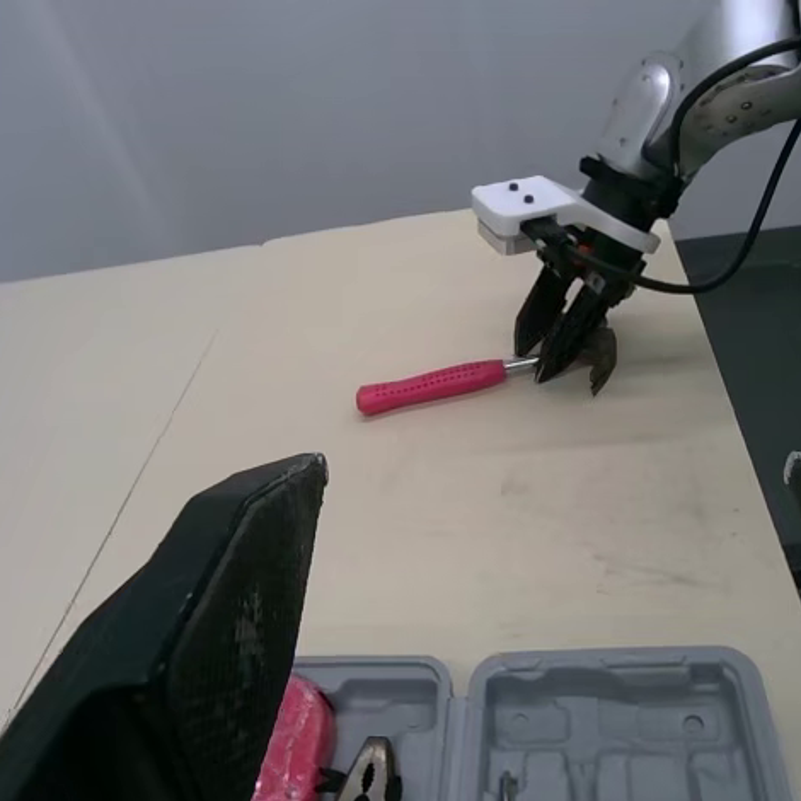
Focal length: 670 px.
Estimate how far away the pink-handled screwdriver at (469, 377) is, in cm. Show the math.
Actual size ~ 12.4 cm
Edge pixels: (356, 403), (536, 363)
Size in pixels = sqrt((536 - 356)**2 + (403 - 363)**2) = 184 px
Distance from the camera = focal length * actual size / size in pixels = 670 * 12.4 / 184 = 45.2 cm
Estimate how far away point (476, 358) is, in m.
0.48
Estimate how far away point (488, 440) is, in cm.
42.1
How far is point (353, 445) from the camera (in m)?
0.44
